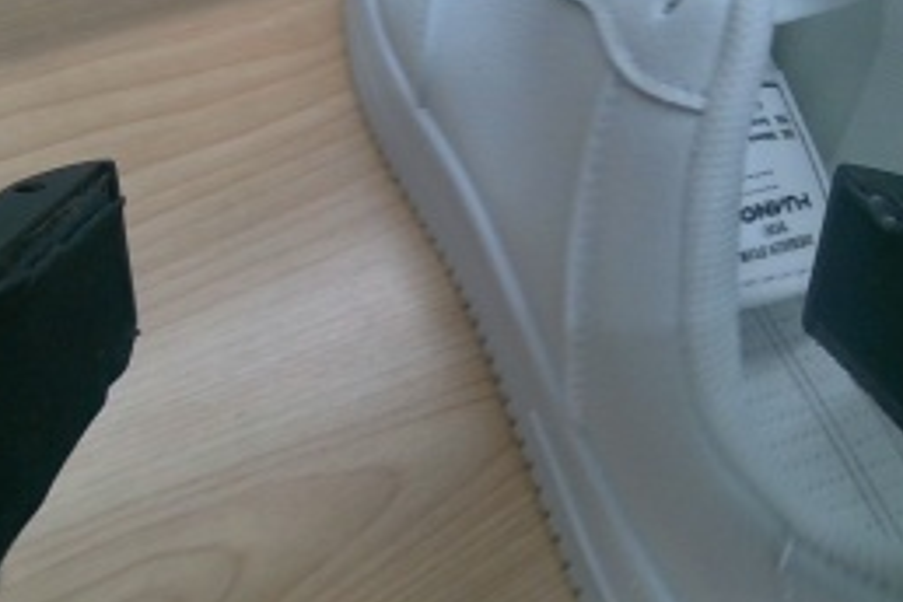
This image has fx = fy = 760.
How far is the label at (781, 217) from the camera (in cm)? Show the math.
Real size ~ 4.4 cm
Endpoints: (771, 302), (795, 108)
Apparent size = sqrt((795 - 771)**2 + (302 - 108)**2) = 195 px
Distance from the camera = focal length * real size / apparent size = 760 * 4.4 / 195 = 17.1 cm
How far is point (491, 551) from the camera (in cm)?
16.5
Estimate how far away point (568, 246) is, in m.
0.132
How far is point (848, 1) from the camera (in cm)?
14.6
